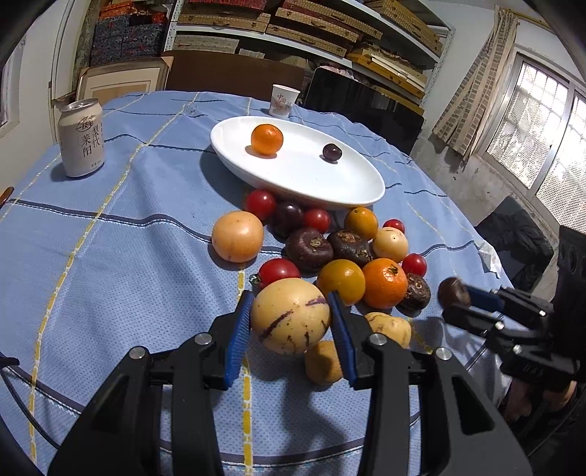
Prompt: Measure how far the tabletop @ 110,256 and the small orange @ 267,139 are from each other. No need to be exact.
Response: About 24 cm, straight-line.

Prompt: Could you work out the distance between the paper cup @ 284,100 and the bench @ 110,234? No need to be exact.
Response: The distance is about 50 cm.

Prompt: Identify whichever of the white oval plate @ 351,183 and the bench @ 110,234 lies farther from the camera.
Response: The white oval plate.

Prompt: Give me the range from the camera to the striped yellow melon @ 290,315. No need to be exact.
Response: About 10 cm.

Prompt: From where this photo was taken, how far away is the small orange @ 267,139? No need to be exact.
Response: 28 cm, roughly.

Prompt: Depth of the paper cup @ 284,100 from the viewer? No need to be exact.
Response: I'd estimate 48 cm.

